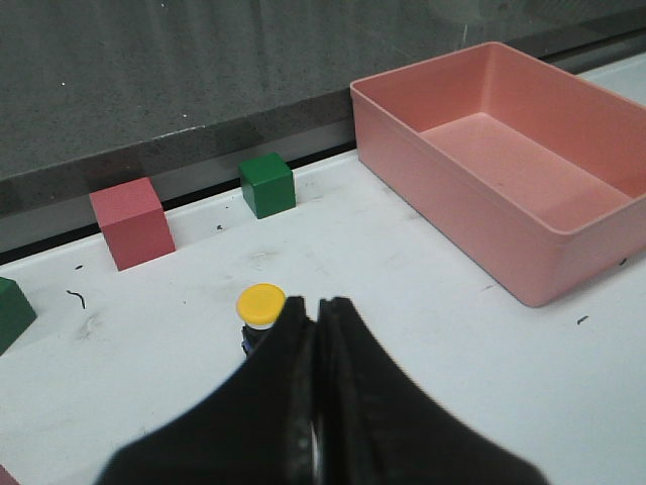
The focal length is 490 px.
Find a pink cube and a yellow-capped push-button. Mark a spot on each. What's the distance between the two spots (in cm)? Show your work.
Pink cube: pixel (131, 217), depth ≈ 47.9 cm
Yellow-capped push-button: pixel (260, 302), depth ≈ 37.3 cm
Gap in the image plane ≈ 15.2 cm
Depth gap = 47.9 − 37.3 = 10.6 cm
Total distance = √(gap in the image plane² + depth gap²) = √(15.2² + 10.6²) = 18.5 cm
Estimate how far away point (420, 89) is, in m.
0.646
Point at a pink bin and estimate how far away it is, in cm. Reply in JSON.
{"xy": [521, 157], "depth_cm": 63.9}
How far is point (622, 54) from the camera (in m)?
0.852
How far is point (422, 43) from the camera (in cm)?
69.6
